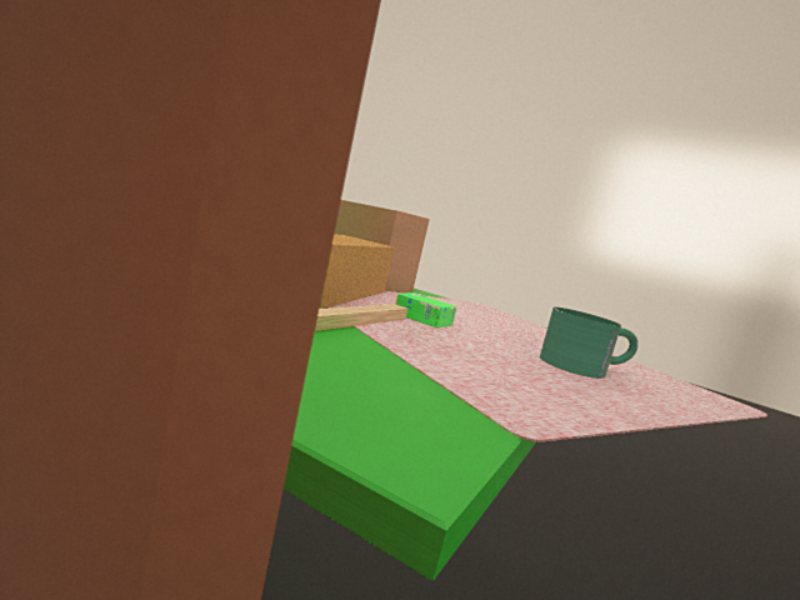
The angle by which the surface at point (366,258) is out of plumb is 0°.
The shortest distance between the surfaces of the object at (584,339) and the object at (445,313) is 121mm.
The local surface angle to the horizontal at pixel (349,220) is 90°.
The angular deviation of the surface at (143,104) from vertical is 0°.
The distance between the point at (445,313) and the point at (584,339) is 170mm.
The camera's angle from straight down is 81°.
